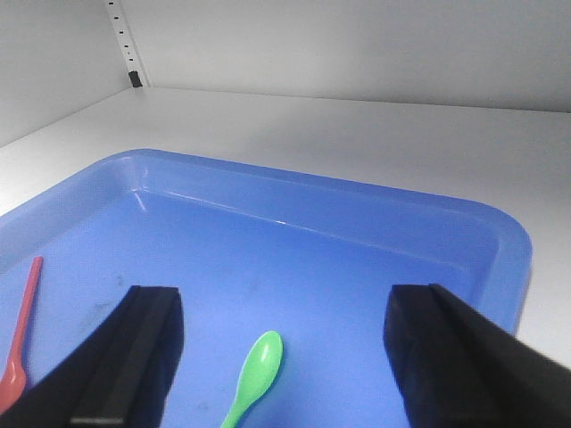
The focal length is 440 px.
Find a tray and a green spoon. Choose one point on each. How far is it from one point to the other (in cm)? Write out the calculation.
Tray: at (298, 254), depth ≈ 26.9 cm
Green spoon: at (260, 367), depth ≈ 19.8 cm
Difference across the image ≈ 4.6 cm
Depth difference = 26.9 - 19.8 = 7.1 cm
Total distance = √(difference across the image² + depth difference²) = √(4.6² + 7.1²) = 8.5 cm
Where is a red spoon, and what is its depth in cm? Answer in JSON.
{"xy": [12, 382], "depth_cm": 21.9}
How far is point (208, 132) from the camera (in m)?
0.47
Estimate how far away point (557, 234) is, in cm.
25.1
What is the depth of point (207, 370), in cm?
21.1
